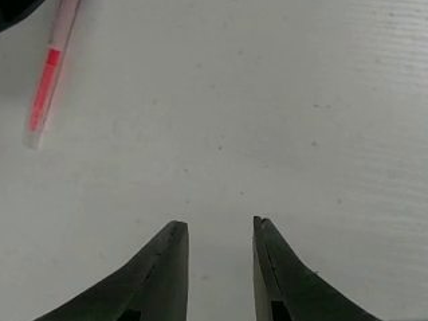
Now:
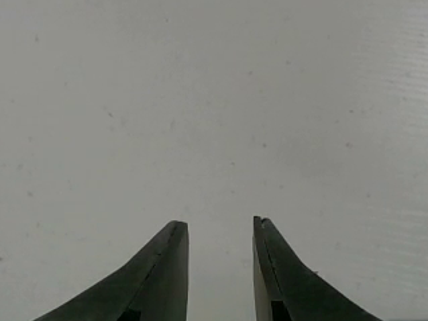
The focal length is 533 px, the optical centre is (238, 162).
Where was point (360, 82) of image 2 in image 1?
[324, 72]
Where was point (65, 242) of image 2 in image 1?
[8, 263]
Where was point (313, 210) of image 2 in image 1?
[279, 218]
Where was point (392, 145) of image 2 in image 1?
[363, 143]
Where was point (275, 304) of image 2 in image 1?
on the gripper
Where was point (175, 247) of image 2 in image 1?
on the gripper
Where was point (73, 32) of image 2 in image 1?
out of view
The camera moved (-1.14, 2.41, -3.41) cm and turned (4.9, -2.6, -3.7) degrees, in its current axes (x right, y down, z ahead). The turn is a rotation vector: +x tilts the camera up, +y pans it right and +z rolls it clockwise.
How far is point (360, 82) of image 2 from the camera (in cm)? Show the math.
Same point in image 1: (324, 72)
Lens distortion: small
Without the rotation = (324, 72) rotated by (-4.9, 2.6, 3.7) degrees = (352, 124)
Shift in y = 124 − 82 = 42 px
Pixels from centre = 124 − 162 = -38 px
Depth = (focal length × move down − pixels from centre × move ahead) ÷ shift = (533 × 2.41 − (-38) × (-3.41)) ÷ 42 = (1284.53 − 129.58) ÷ 42 = 1154.95 ÷ 42 = 27.5 cm
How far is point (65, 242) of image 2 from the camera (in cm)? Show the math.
Same point in image 1: (8, 263)
Lens distortion: small
Without the rotation = (8, 263) rotated by (-4.9, 2.6, 3.7) degrees = (25, 294)
Shift in y = 294 − 242 = 52 px
Pixels from centre = 294 − 162 = 132 px
Depth = (focal length × move down − pixels from centre × move ahead) ÷ shift = (533 × 2.41 − 132 × (-3.41)) ÷ 52 = (1284.53 − (-450.12)) ÷ 52 = 1734.65 ÷ 52 = 33.4 cm
